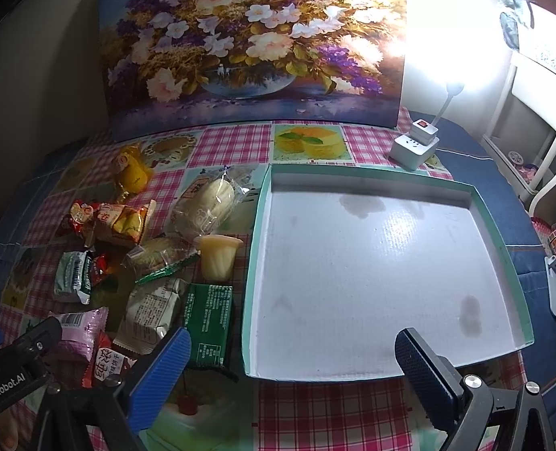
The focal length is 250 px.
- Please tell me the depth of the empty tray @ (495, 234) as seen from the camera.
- 8.8 inches
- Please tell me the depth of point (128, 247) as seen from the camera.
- 9.9 inches
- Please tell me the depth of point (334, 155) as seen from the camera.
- 13.9 inches
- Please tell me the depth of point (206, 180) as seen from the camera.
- 9.8 inches
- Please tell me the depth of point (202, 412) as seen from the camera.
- 5.9 inches
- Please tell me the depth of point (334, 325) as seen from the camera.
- 7.7 inches
